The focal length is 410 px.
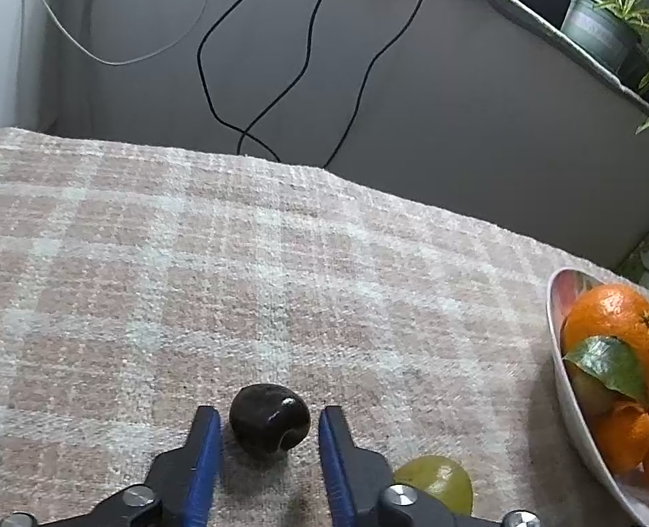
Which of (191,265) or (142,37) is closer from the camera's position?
(191,265)

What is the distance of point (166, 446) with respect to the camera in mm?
108

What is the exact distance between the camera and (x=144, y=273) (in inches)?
5.94

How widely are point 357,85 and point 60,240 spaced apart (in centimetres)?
42.2

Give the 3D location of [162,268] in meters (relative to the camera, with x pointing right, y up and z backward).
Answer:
(-0.064, -0.001, -0.156)

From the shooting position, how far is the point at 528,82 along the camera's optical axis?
19.81 inches

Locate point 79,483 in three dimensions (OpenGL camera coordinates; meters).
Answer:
(-0.068, -0.062, -0.089)

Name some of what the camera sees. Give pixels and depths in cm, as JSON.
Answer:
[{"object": "small dark fruit", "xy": [268, 428], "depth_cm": 11.1}, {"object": "desk", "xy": [43, 283], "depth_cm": 13.0}]

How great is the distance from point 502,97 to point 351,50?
0.769ft

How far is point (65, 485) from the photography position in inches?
3.41

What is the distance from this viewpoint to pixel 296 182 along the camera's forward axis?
0.766 ft

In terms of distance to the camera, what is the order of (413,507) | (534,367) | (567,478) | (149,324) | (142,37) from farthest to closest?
(142,37) → (534,367) → (567,478) → (149,324) → (413,507)

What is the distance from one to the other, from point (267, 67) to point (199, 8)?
0.11 meters

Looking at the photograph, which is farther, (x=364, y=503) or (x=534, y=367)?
(x=534, y=367)

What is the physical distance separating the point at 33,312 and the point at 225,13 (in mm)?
381

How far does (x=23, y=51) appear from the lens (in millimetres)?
280

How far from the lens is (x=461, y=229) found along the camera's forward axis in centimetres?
27.7

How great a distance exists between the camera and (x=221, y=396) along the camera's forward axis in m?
0.13
